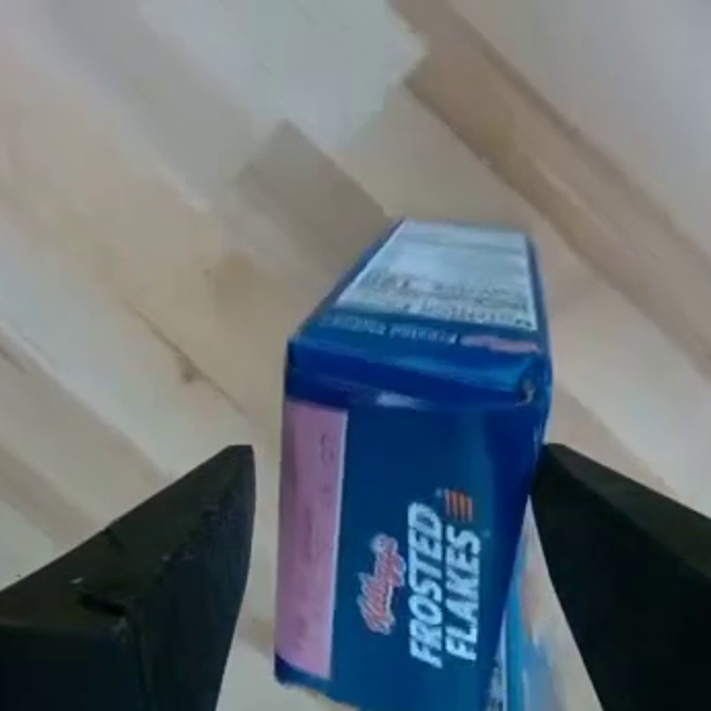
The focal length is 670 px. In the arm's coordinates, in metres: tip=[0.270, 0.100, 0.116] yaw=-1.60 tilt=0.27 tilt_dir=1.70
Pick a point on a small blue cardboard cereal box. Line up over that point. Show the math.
Small blue cardboard cereal box: at (417, 351)
Spot straight below the gripper: (410, 481)
Gap right in the image ~ 0.000 m
Gap up in the image ~ 0.024 m
Image right, in the arm's axes = (cos(yaw), sin(yaw)) = (cos(-1.60), sin(-1.60)) = (-0.029, -1.000)
Image up, in the arm's axes = (-sin(yaw), cos(yaw)) = (1.000, -0.029)
Move = gap right * image right + gap up * image up = 0.000 * (-0.029, -1.000) + 0.024 * (1.000, -0.029) = (0.024, -0.001) m
New position = tip + move = (0.270, 0.100) + (0.024, -0.001) = (0.294, 0.099) m
Length of the move = sqrt(0.024**2 + (-0.001)**2) = 0.024 m
Lined up already (within 0.02 m)? 0.024 >= 0.02, so no
